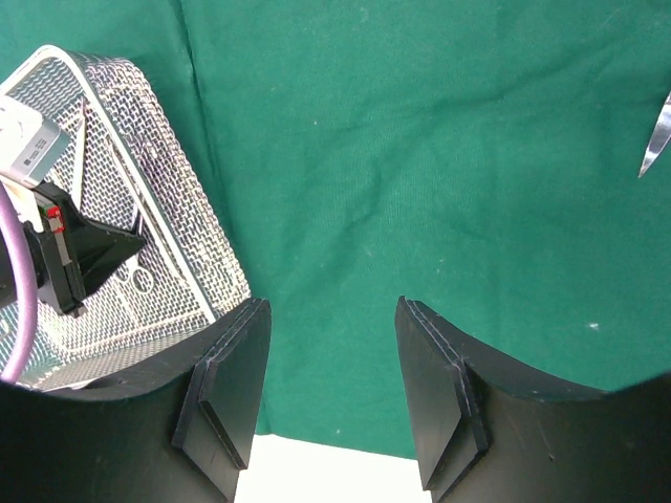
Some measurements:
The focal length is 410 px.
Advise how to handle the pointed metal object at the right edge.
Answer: Grip it away from the tip
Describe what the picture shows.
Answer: Two dark gripper fingers frame a green cloth, with another black gripper over a mesh tray of metal tools on the left and a pointed metal object at the right edge.
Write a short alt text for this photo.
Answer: A robot gripper reaches into a mesh tray of metal tools beside a green cloth.
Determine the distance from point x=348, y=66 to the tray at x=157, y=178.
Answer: 15.8 cm
